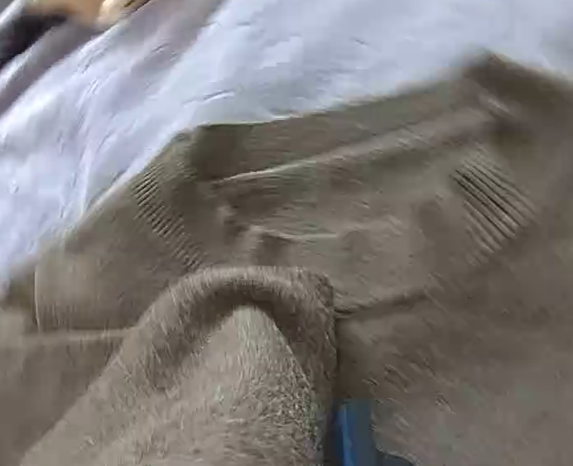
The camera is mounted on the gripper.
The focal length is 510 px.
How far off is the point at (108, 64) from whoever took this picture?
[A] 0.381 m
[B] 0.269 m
[A] 0.381 m
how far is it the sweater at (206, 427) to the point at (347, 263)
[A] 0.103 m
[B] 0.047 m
[A] 0.103 m
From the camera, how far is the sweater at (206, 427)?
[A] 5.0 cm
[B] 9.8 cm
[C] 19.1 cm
[B] 9.8 cm
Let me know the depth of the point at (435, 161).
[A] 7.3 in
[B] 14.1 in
[A] 7.3 in
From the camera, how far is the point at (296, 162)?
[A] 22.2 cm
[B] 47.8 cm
[A] 22.2 cm
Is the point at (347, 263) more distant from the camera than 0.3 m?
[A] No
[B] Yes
[A] No
